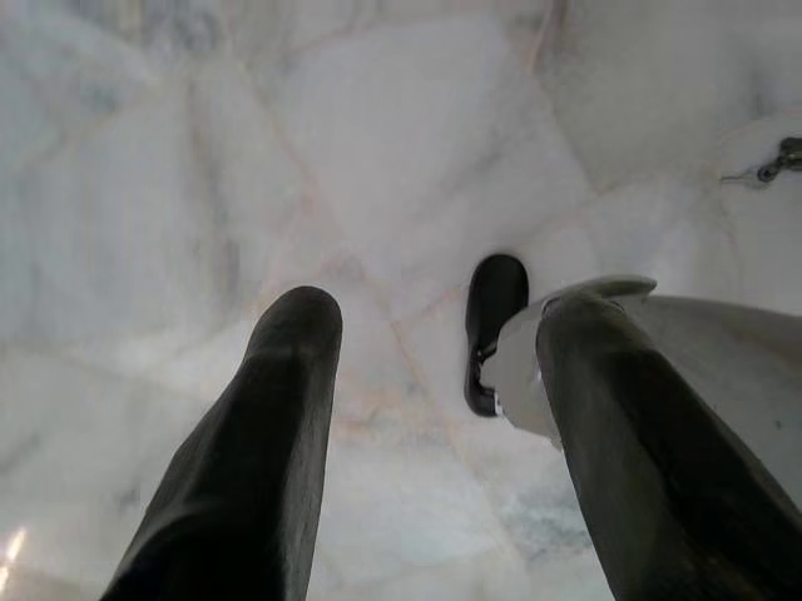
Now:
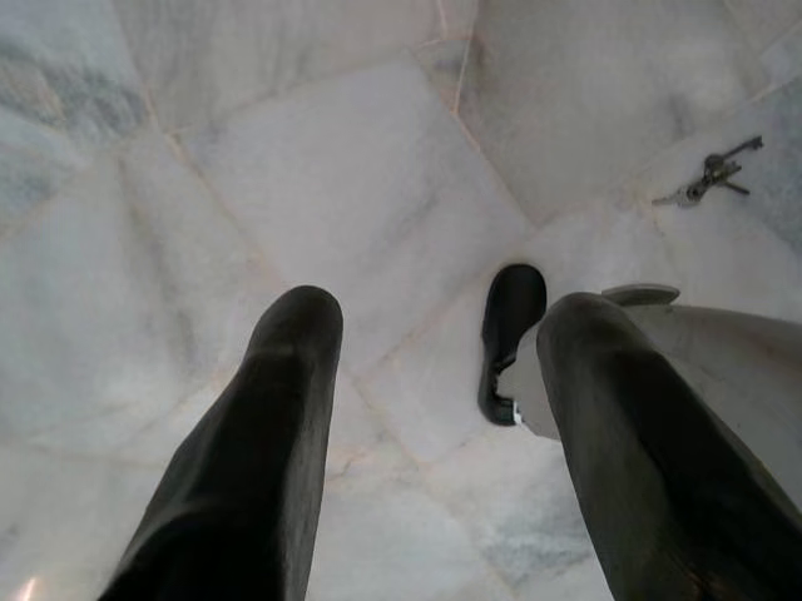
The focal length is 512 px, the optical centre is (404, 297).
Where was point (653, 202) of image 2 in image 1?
[721, 179]
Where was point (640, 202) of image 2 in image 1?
[708, 178]
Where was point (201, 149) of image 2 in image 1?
[270, 79]
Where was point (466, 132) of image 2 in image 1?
[538, 89]
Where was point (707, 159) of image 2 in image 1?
[784, 141]
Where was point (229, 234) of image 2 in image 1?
[288, 167]
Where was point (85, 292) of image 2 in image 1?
[138, 210]
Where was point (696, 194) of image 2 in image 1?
[767, 175]
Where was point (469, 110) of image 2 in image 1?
[543, 68]
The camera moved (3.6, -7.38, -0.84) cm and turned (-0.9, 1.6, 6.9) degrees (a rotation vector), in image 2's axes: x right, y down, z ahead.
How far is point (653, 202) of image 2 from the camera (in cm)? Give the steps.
Match in image 1: (721, 179)
Lens distortion: small
With the camera's turn undone = (721, 179) rotated by (0.9, -1.6, -6.9) degrees = (686, 137)
Parallax in y = 137 - 202 = -65 px
Pixels from centre = 137 - 297 = -160 px
Depth = (focal length × move down - pixels from centre × move ahead) / parallax = (512 × (-7.38) - (-160) × (-0.84)) / (-65) = (-3778.56 - 134.4) / (-65) = -3912.96 / (-65) = 60.2 cm
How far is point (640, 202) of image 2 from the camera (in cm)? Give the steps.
Match in image 1: (708, 178)
Lens distortion: small
With the camera's turn undone = (708, 178) rotated by (0.9, -1.6, -6.9) degrees = (674, 137)
Parallax in y = 137 - 202 = -65 px
Pixels from centre = 137 - 297 = -160 px
Depth = (focal length × move down - pixels from centre × move ahead) / parallax = (512 × (-7.38) - (-160) × (-0.84)) / (-65) = (-3778.56 - 134.4) / (-65) = -3912.96 / (-65) = 60.2 cm
